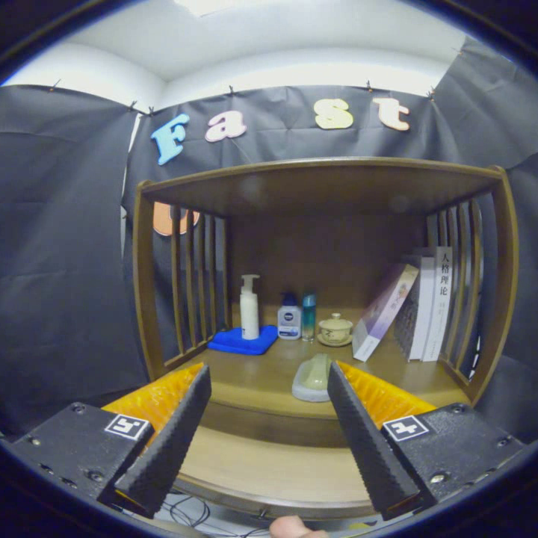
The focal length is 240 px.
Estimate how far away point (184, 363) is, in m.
0.438
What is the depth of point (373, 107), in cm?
84.6
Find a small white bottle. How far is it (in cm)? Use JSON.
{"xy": [249, 300], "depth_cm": 59.5}
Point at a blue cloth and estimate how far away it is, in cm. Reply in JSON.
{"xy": [226, 342], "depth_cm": 53.4}
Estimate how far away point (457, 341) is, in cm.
33.3
